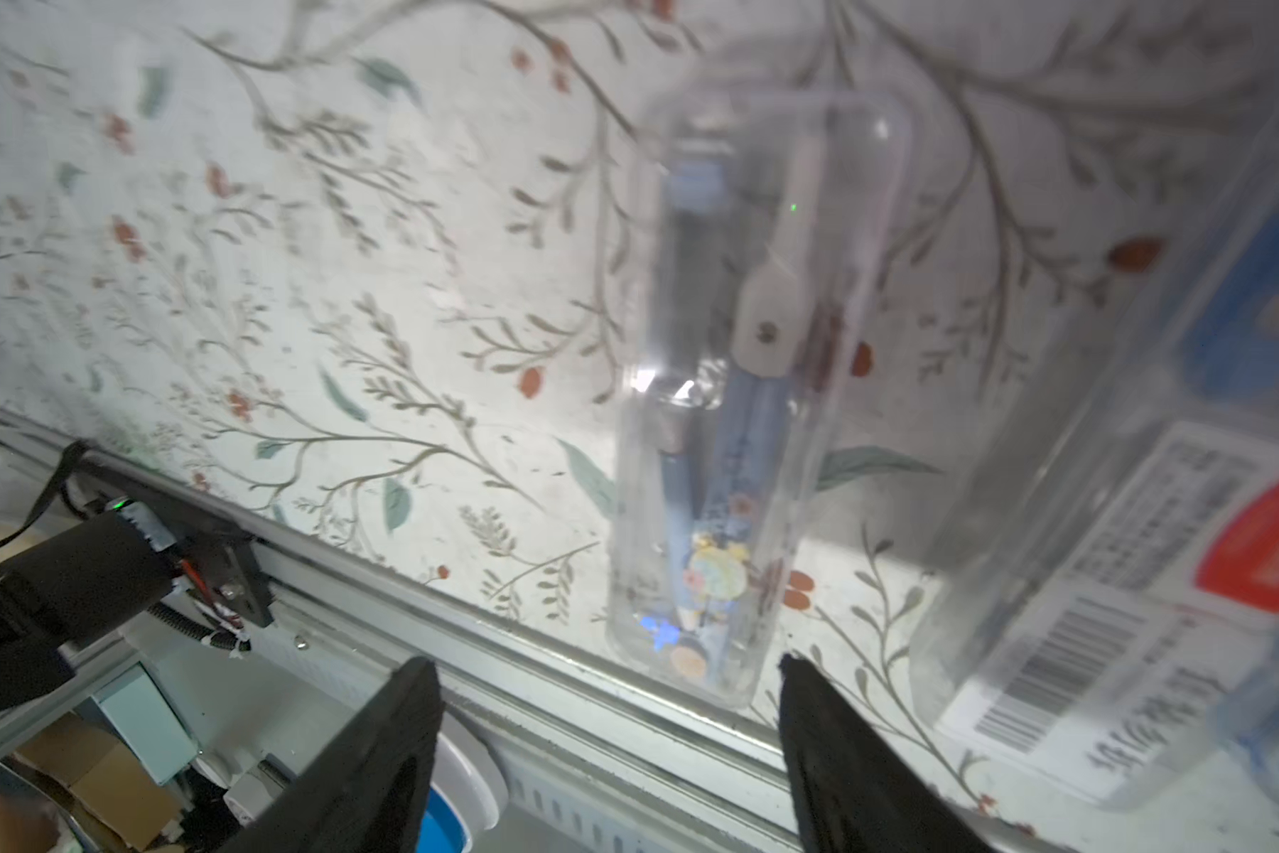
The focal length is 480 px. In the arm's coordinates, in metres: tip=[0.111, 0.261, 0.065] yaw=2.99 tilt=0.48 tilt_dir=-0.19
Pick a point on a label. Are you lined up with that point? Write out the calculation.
Label: at (1113, 592)
Going straight down, the gripper lands at: (694, 536)
Offset right in the image: about 0.077 m
Offset up in the image: about 0.027 m (measured parallel to the ground, though from here the point appears below the landing spot)
Image right, in the arm's axes = (cos(yaw), sin(yaw)) = (cos(2.99), sin(2.99)) = (-0.989, 0.151)
Image up, in the arm's axes = (-sin(yaw), cos(yaw)) = (-0.151, -0.989)
Move = offset right * image right + offset up * image up = 0.077 * (-0.989, 0.151) + 0.027 * (-0.151, -0.989) = (-0.080, -0.015) m
Target = tip + move = (0.111, 0.261) + (-0.080, -0.015) = (0.031, 0.246) m
Length of the move = sqrt((-0.080)^2 + (-0.015)^2) = 0.081 m
Lined up (within 0.02 m)? 0.081 >= 0.02, so no
